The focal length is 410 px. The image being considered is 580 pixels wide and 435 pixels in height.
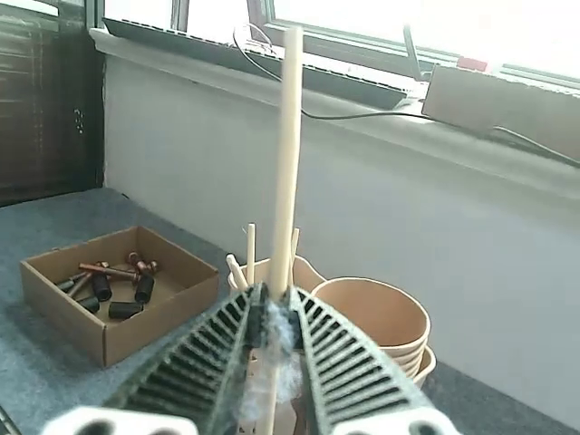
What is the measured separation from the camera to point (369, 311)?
0.287 metres

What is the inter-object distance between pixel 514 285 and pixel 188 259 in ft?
1.251

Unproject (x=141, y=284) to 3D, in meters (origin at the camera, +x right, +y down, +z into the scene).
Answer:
(-0.195, 0.081, 0.502)

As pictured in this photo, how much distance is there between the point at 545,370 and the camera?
44.2 cm

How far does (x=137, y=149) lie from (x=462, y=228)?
543 millimetres

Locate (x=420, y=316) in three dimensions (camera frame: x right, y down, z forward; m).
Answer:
(0.075, 0.062, 0.258)

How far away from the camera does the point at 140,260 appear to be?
566mm

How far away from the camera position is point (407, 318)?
0.885ft

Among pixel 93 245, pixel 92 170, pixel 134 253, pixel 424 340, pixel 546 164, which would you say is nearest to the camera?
pixel 424 340

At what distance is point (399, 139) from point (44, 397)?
416 mm

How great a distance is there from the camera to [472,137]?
0.396 metres

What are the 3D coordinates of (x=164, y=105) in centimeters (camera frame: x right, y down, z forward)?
(-21.5, -17.8, 64.7)

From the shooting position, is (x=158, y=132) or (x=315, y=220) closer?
(x=315, y=220)

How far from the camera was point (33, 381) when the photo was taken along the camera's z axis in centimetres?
37.1

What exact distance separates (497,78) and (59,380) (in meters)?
0.489

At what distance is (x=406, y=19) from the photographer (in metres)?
0.716

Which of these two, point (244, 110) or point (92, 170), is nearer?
point (244, 110)

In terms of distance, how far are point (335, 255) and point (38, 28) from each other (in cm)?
55.5

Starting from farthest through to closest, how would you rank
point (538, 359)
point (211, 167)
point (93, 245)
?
point (211, 167), point (93, 245), point (538, 359)

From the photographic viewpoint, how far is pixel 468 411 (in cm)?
43.6

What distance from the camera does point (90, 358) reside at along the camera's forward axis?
406 mm

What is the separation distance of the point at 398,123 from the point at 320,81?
4.16 inches

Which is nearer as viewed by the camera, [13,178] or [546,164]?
[546,164]
